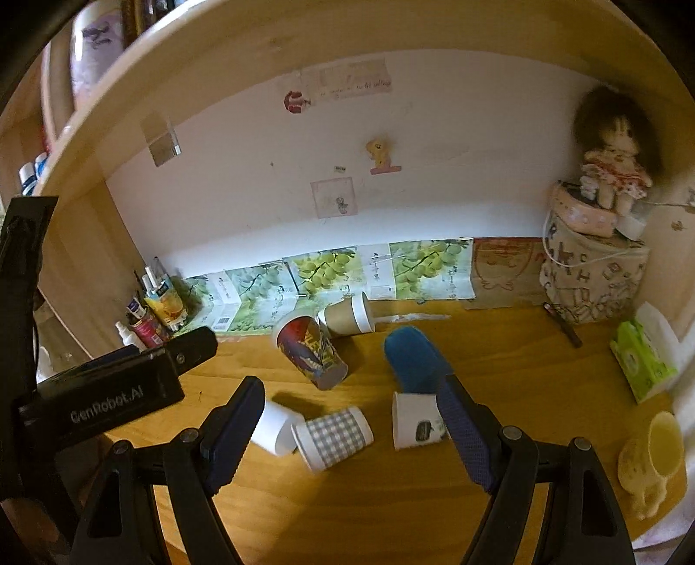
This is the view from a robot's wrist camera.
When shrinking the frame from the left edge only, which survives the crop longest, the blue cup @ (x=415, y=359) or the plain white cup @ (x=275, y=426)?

The blue cup

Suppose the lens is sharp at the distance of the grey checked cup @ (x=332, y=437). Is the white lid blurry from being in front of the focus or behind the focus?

Behind the focus

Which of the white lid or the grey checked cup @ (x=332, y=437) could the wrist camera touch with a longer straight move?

The white lid

